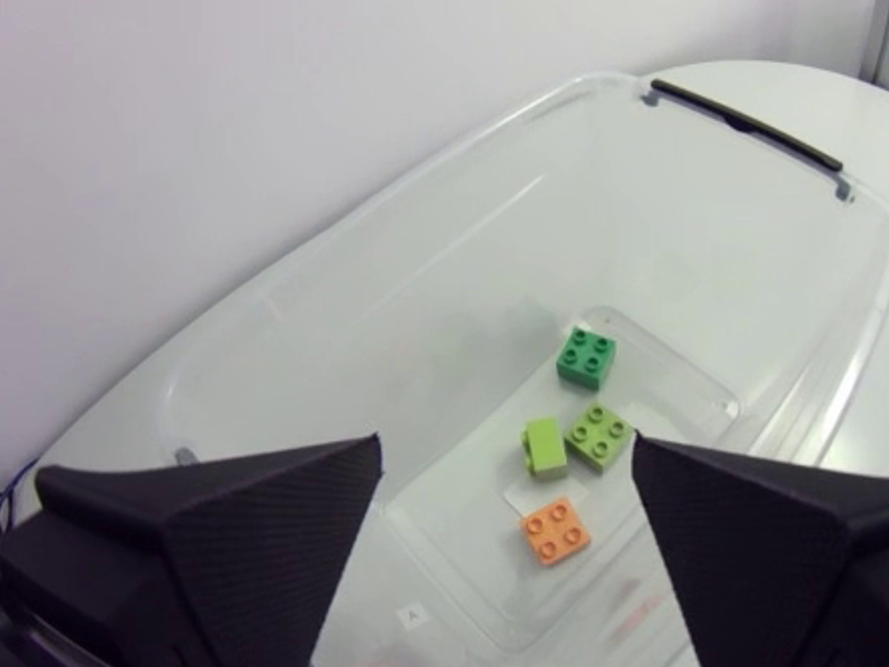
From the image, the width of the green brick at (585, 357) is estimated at 3.7 cm.
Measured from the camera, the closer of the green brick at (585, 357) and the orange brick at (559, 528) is the orange brick.
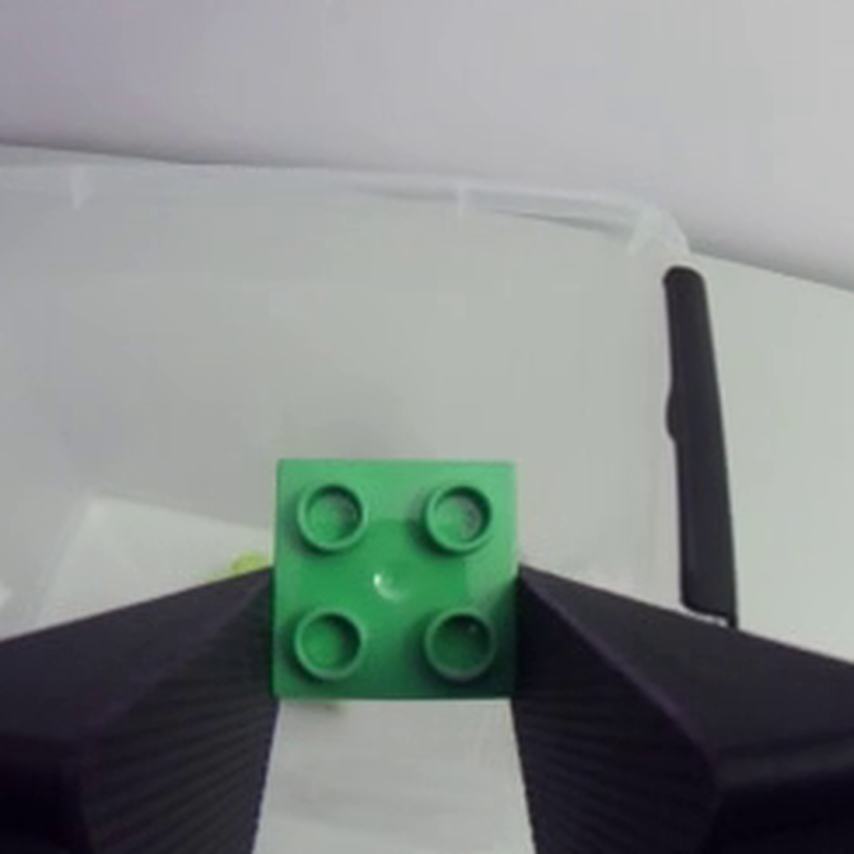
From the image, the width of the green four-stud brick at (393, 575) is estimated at 3.0 cm.
